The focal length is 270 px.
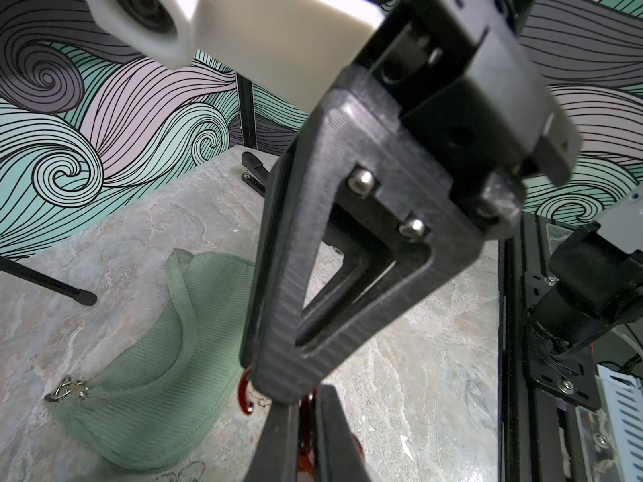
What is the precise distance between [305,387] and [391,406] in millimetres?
277

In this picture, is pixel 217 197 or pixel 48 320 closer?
pixel 48 320

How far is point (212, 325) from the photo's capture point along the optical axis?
36.2cm

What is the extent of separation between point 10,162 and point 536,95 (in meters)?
0.636

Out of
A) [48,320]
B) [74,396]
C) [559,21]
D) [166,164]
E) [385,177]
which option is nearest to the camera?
[385,177]

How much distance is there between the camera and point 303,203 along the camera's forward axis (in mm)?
79

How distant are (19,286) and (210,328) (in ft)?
1.022

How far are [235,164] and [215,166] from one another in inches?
2.09

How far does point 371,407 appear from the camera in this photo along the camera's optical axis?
1.000 ft

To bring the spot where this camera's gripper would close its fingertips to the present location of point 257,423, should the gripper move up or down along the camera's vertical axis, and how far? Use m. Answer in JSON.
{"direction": "down", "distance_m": 0.130}

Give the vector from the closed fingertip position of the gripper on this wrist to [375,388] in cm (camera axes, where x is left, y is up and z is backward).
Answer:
(-6.9, -11.1, -22.6)

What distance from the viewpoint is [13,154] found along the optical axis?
39.6 cm

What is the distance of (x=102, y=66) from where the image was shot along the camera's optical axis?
18.39 inches

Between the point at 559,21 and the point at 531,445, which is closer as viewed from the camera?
the point at 531,445

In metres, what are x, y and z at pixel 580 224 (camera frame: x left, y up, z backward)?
(-0.550, 0.032, -0.612)

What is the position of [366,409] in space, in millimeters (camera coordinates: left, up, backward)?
(-50, -177, -302)

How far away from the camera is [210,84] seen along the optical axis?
2.223 feet

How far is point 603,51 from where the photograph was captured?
46.9cm

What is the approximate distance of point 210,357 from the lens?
32.9 centimetres

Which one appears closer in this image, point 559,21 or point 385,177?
point 385,177

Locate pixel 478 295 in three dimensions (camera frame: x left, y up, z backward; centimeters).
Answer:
(-24.4, -8.1, -43.9)

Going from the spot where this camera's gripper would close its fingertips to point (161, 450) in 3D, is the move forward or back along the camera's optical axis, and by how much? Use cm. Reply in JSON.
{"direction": "forward", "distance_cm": 16.2}

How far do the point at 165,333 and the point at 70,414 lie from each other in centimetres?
11.4

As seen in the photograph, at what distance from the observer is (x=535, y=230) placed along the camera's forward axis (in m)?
0.584

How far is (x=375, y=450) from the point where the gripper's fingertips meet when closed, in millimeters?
241

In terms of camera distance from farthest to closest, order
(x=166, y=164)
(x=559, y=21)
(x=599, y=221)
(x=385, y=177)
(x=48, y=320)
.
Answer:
(x=166, y=164)
(x=559, y=21)
(x=48, y=320)
(x=599, y=221)
(x=385, y=177)

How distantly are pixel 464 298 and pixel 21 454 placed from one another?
0.560 metres
